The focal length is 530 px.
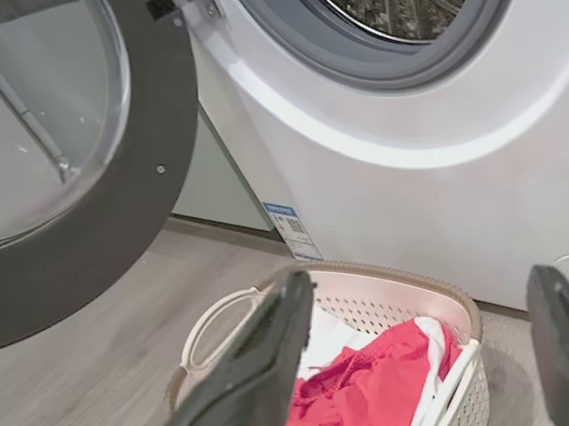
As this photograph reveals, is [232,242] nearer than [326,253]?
No

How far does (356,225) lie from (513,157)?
0.275 meters

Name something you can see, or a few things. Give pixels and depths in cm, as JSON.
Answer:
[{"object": "open door", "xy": [157, 120], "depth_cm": 58.6}, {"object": "washing machine door", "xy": [49, 286], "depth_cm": 56.3}]

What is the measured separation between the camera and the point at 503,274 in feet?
1.815

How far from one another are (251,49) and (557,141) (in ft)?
1.155

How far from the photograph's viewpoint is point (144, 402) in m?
0.782

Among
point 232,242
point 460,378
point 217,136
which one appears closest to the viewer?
point 460,378

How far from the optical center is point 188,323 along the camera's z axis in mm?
887

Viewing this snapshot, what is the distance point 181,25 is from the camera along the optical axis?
1.920 feet

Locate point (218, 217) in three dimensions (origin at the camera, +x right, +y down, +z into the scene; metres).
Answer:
(-0.108, 0.009, 0.960)

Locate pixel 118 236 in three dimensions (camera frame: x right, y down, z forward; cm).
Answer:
(-16.5, 2.5, 59.7)

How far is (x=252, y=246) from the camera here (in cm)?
98.8

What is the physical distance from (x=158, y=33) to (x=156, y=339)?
50.4 cm

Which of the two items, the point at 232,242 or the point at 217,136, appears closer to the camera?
the point at 217,136

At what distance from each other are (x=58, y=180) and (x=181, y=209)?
1.628 ft

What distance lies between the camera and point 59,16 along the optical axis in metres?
0.513

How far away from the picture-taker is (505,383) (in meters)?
0.541

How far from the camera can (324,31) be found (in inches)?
21.43
